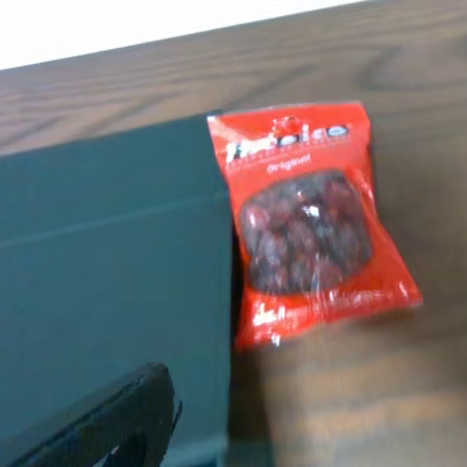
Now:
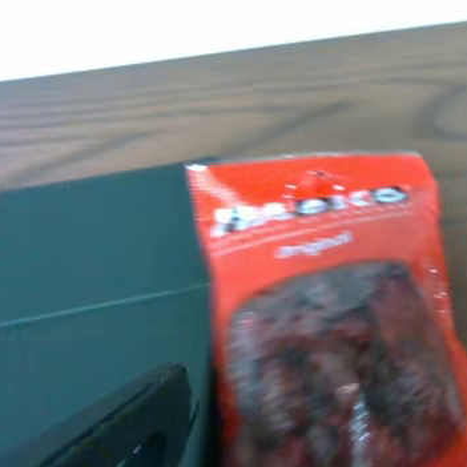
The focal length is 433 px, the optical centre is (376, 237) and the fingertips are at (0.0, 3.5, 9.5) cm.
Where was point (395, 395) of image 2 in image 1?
[337, 244]
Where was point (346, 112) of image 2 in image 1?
[312, 72]
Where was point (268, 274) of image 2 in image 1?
[262, 181]
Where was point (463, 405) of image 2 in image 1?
[373, 248]
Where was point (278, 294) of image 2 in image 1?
[268, 192]
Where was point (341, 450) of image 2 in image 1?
[307, 273]
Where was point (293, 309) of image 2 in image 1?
[277, 200]
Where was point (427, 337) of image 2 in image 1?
[355, 212]
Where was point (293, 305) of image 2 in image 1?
[277, 198]
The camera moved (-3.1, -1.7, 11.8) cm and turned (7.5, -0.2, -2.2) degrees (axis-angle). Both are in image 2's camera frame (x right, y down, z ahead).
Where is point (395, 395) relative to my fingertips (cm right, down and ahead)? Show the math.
Same point in image 1: (337, 244)
Lens distortion: small
Corrected for the turn = (337, 244) rotated by (-7.5, 0.2, 2.2) degrees = (337, 300)
Parallax in y = 300 - 395 = -95 px
Pixels from centre = 300 - 237 = 63 px
Depth = (focal length * move down - pixels from centre * move ahead) / parallax = (433 * (-1.7) - 63 * 11.8) / (-95) = (-736.1 - 743.4) / (-95) = -1479.5 / (-95) = 15.6 cm
Right of the camera = (x - centre x) * depth / focal length = (395 - 376) * 15.6 / 433 = 0.7 cm
Down from the camera = (y - centre y) * depth / focal length = (395 - 237) * 15.6 / 433 = 5.7 cm
From the fingertips = (right, down, depth) - fingertips = (0.7, 5.7, 15.6) - (0.0, 3.5, 9.5) = (0.7, 2.2, 6.1) cm
Would the fingertips close on that exact spot? no
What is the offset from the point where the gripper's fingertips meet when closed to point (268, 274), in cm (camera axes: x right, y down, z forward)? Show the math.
Same point in image 1: (262, 181)
Lens distortion: small
Corrected for the turn = (262, 181) rotated by (-7.5, 0.2, 2.2) degrees = (266, 234)
Parallax in y = 234 - 274 = -40 px
Pixels from centre = 234 - 237 = -3 px
Depth = (focal length * move down - pixels from centre * move ahead) / parallax = (433 * (-1.7) - (-3) * 11.8) / (-40) = (-736.1 - (-35.4)) / (-40) = -700.7 / (-40) = 17.5 cm
Right of the camera = (x - centre x) * depth / focal length = (268 - 376) * 17.5 / 433 = -4.4 cm
Down from the camera = (y - centre y) * depth / focal length = (274 - 237) * 17.5 / 433 = 1.5 cm
From the fingertips = (right, down, depth) - fingertips = (-4.4, 1.5, 17.5) - (0.0, 3.5, 9.5) = (-4.4, -2.0, 8.0) cm
Would the fingertips close on that exact spot? no
